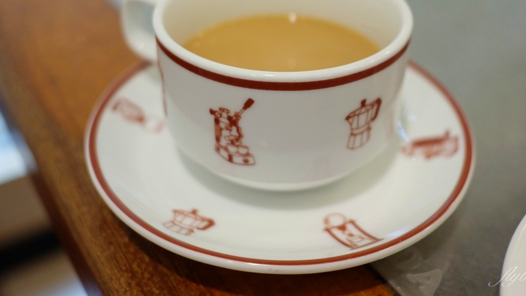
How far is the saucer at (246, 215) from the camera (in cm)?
18.1
